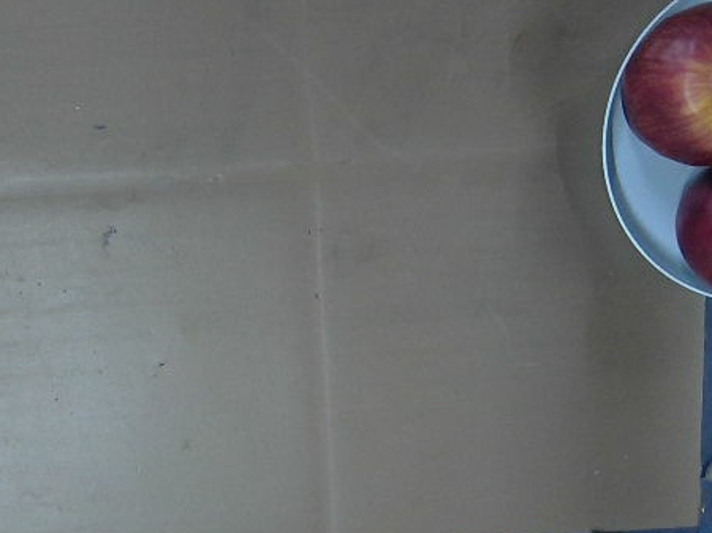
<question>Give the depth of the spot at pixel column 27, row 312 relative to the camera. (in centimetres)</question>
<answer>41.4 centimetres</answer>
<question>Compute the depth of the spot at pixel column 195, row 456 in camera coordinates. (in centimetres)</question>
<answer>43.2 centimetres</answer>
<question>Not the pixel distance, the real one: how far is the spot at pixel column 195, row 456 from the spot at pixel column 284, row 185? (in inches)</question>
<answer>6.7 inches</answer>
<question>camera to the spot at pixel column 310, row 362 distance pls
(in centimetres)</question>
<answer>43.0 centimetres</answer>
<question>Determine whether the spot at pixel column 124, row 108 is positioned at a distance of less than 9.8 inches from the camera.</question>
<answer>no</answer>
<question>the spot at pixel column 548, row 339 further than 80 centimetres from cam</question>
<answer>no</answer>
